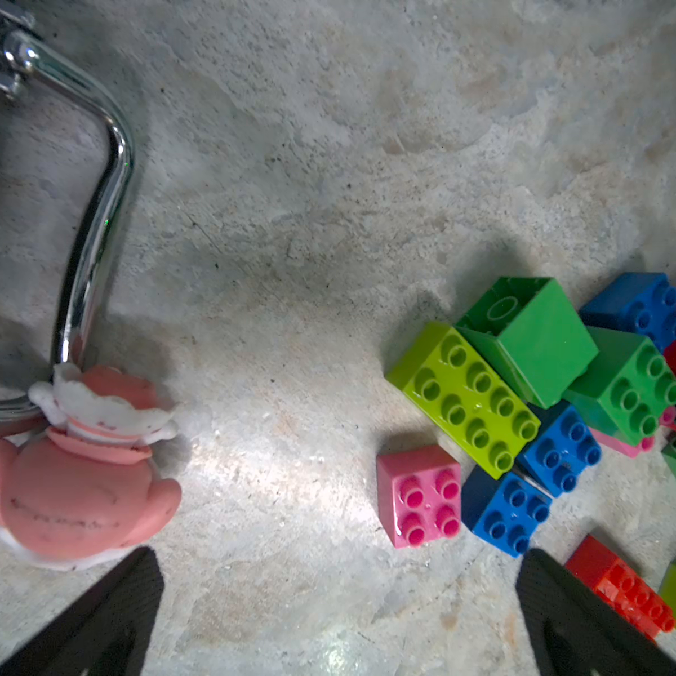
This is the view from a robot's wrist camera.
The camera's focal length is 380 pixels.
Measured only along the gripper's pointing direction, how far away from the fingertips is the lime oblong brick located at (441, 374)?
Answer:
approx. 0.066 m
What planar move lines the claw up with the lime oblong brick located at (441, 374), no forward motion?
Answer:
right by 0.040 m; up by 0.011 m
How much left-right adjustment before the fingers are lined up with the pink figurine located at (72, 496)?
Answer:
left by 0.077 m
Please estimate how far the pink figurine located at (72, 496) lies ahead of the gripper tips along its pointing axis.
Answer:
approx. 0.017 m
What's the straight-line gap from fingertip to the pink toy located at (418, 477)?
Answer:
approx. 0.069 m
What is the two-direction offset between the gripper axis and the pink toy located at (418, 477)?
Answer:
right by 0.033 m; down by 0.028 m
